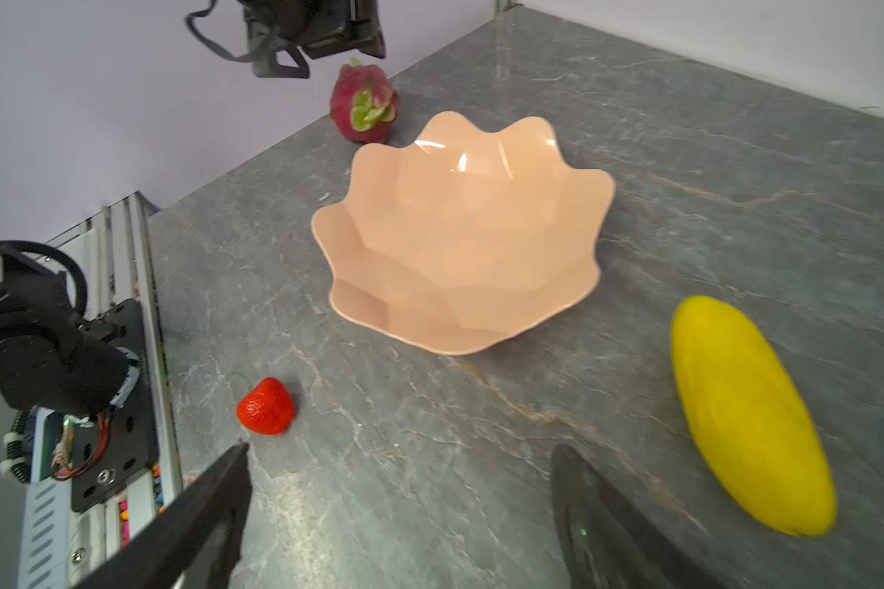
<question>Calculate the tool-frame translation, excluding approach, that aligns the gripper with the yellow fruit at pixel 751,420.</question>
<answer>right: 19.5cm, down: 6.8cm</answer>
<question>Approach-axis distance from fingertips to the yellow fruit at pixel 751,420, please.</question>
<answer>7.1cm</answer>
